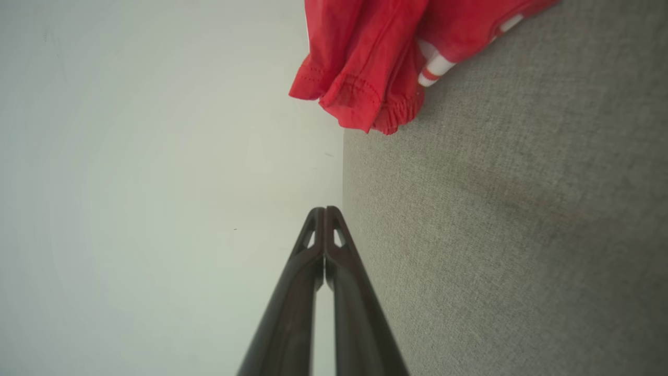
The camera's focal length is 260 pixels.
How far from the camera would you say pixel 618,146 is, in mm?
85
